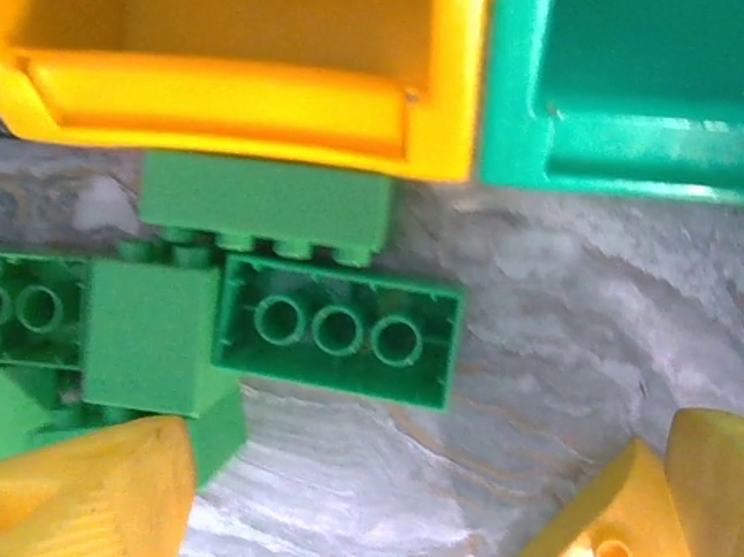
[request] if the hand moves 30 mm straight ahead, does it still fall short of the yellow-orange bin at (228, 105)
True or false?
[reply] true
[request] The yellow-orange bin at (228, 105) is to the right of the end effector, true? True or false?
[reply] false
